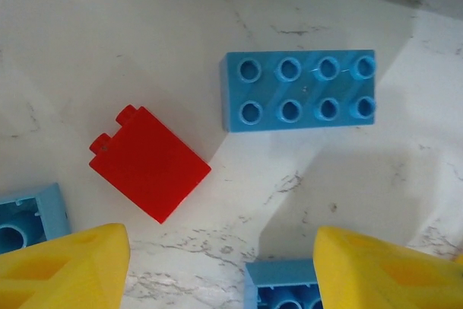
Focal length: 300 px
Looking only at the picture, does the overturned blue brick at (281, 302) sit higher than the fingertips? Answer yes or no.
No.
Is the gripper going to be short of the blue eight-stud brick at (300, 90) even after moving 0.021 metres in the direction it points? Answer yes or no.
Yes.
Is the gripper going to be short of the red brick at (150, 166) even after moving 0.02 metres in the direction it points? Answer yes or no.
Yes.
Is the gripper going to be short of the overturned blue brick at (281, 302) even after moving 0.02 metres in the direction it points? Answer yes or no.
No.
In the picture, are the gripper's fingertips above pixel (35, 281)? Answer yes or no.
Yes.
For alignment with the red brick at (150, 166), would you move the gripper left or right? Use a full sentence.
Relative to my fingers, the red brick at (150, 166) is on my left.
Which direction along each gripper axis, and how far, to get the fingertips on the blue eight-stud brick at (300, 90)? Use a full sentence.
Measured from the fingertips in the end effector's frame, the blue eight-stud brick at (300, 90) lies 0.031 metres right, 0.034 metres up and 0.047 metres forward.
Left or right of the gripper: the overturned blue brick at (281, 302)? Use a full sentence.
Horizontally, the overturned blue brick at (281, 302) is offset from the gripper to the right.
